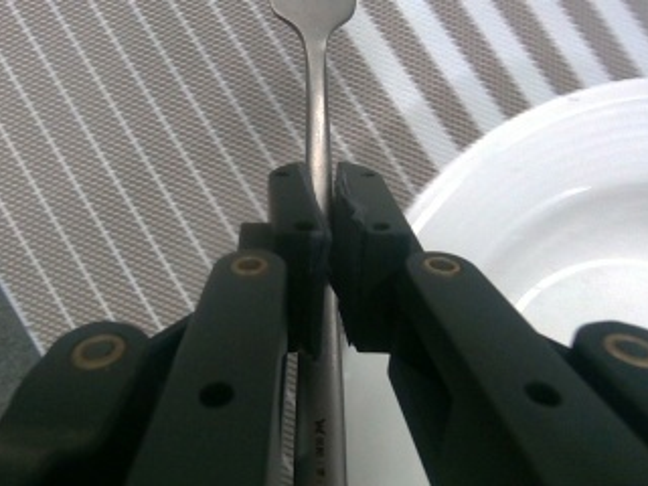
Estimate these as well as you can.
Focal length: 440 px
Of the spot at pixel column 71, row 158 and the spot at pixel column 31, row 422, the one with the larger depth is the spot at pixel column 71, row 158.
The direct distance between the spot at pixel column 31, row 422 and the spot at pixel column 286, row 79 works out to 135 mm.
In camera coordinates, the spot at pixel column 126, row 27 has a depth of 151 mm.
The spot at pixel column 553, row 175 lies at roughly 139 mm from the camera.
